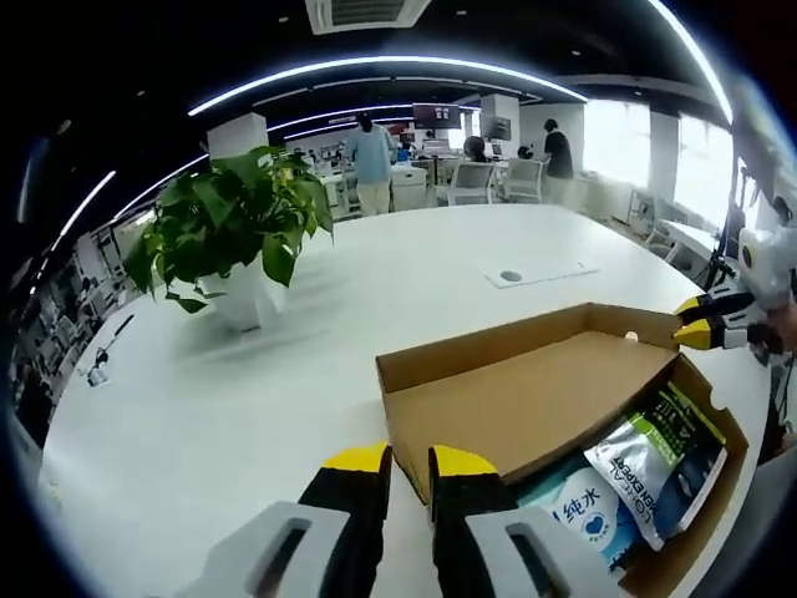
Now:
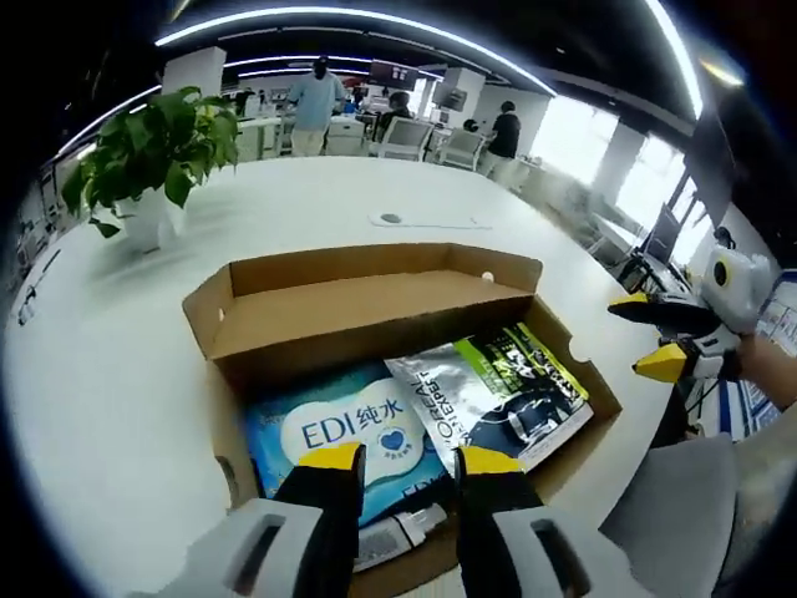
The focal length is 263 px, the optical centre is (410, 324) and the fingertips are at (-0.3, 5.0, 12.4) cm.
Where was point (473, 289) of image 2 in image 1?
[627, 355]
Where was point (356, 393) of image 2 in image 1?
[557, 489]
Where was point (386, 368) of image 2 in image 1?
[585, 459]
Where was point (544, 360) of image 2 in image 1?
[693, 416]
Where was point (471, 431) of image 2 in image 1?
[657, 501]
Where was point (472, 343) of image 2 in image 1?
[644, 416]
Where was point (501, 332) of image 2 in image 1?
[659, 396]
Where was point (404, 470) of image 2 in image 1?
[603, 547]
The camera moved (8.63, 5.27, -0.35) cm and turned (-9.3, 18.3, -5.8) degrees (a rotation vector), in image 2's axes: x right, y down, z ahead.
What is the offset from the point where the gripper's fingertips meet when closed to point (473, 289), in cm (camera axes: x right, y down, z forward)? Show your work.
In image 1: (627, 355)
Lens distortion: too large to triangulate
Depth: about 26.8 cm
Right of the camera: about 6.6 cm
Down from the camera: about -3.7 cm
From the fingertips = (right, down, depth) - fingertips = (6.6, -3.7, 26.8) - (-0.3, 5.0, 12.4) = (6.9, -8.7, 14.4) cm
Is that point where the fingertips would close? no
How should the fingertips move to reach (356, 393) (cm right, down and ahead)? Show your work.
In image 1: (557, 489)
Lens distortion: too large to triangulate
Depth: about 18.8 cm
Right of the camera: about -4.0 cm
Down from the camera: about 5.1 cm
From the fingertips = (right, down, depth) - fingertips = (-4.0, 5.1, 18.8) - (-0.3, 5.0, 12.4) = (-3.7, 0.1, 6.4) cm
Is that point where the fingertips would close? no
